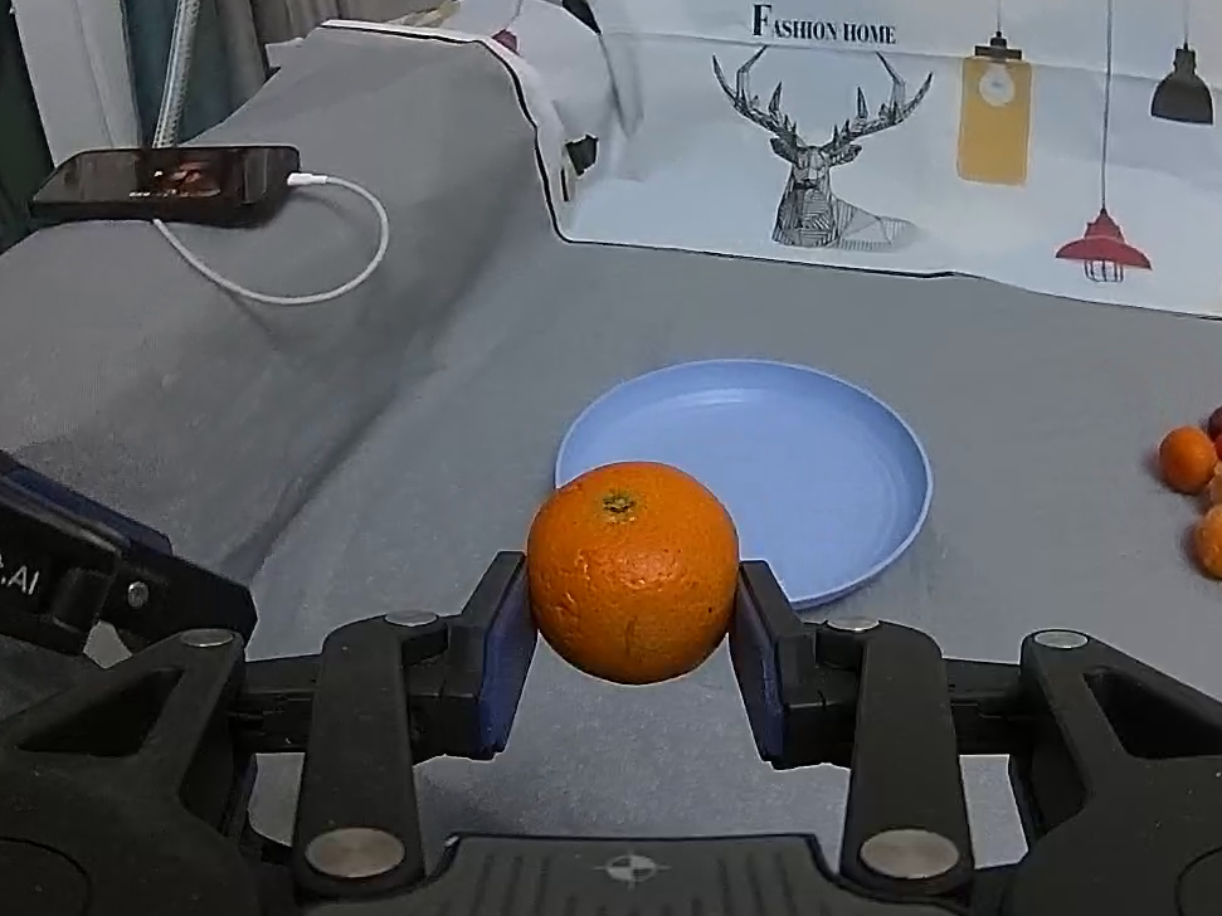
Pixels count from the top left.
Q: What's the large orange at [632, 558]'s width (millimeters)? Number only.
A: 30
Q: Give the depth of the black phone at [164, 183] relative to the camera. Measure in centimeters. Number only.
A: 49.7
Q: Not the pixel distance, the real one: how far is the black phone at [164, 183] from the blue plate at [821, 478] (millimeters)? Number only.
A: 416
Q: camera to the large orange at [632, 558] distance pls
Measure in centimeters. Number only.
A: 12.8
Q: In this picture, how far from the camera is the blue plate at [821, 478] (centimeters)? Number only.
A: 51.8
